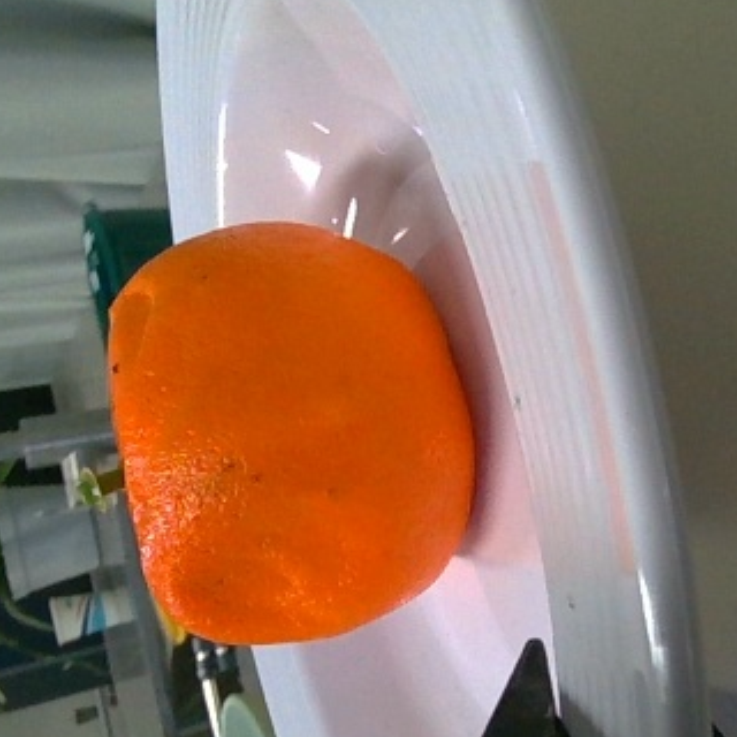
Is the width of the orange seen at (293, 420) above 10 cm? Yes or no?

no

